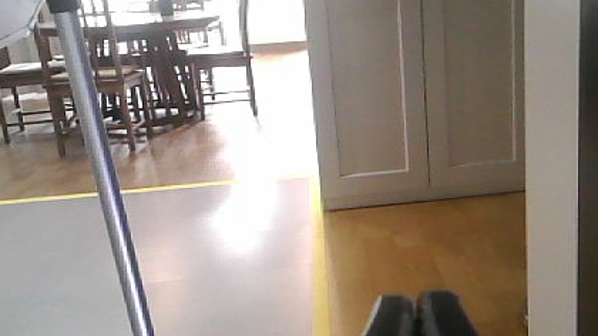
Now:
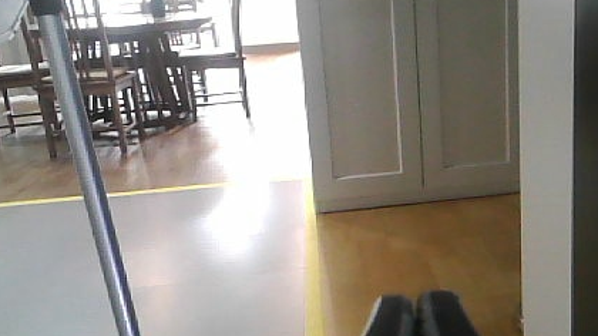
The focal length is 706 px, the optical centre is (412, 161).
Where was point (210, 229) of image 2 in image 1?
[217, 226]
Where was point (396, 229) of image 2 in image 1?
[402, 227]
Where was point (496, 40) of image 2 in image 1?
[502, 39]
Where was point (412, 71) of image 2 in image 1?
[418, 70]
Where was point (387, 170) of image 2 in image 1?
[394, 168]
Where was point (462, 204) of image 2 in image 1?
[467, 202]
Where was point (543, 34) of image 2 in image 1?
[549, 33]
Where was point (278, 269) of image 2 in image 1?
[285, 266]
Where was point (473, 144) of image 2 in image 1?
[479, 143]
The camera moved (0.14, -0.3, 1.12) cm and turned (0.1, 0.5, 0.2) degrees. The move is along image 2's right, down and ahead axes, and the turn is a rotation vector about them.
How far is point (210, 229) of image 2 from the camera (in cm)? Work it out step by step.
Same point in image 1: (217, 226)
Lens distortion: small
Corrected for the turn = (217, 226) rotated by (-0.1, -0.5, -0.2) degrees = (211, 228)
Shift in x = 211 - 210 = 1 px, too small to triangulate
Depth by eye ≈ 248.5 cm
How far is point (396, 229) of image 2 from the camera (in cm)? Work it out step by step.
Same point in image 1: (402, 227)
Lens distortion: small
Corrected for the turn = (402, 227) rotated by (-0.1, -0.5, -0.2) degrees = (396, 228)
Shift in y = 228 - 229 = -1 px, too small to triangulate
Depth by eye ≈ 234.1 cm
